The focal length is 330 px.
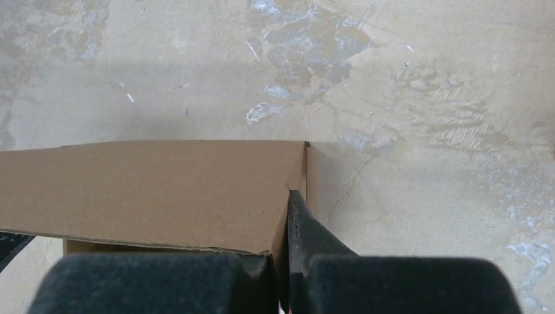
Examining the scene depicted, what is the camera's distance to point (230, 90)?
0.270m

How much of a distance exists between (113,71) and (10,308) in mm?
241

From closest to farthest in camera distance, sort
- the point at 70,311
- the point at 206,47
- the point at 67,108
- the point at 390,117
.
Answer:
1. the point at 70,311
2. the point at 390,117
3. the point at 206,47
4. the point at 67,108

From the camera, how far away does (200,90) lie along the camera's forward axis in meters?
0.274

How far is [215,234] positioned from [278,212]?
0.025 metres

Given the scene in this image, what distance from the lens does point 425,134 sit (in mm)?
246

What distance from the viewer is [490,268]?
3.3cm

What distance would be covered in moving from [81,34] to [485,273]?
34.5 centimetres

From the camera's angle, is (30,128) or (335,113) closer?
(335,113)

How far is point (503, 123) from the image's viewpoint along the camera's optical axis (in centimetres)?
23.7

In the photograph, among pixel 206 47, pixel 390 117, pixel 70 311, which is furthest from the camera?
pixel 206 47

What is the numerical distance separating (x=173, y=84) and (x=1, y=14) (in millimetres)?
178

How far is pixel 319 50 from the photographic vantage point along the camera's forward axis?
259 mm

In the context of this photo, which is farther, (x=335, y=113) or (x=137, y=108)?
(x=137, y=108)

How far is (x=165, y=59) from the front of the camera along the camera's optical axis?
0.279 meters

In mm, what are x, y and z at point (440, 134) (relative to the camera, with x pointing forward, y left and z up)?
(245, -125, 17)

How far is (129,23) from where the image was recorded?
284mm

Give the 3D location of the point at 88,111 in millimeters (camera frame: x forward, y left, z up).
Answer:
(291, 166, 40)

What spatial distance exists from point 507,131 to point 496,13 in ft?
0.292

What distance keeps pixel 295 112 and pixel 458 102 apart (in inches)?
4.90

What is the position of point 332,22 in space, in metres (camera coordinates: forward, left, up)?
(0.257, -0.044, 0.107)

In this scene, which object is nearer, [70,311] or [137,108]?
[70,311]

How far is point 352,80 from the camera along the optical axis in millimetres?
255
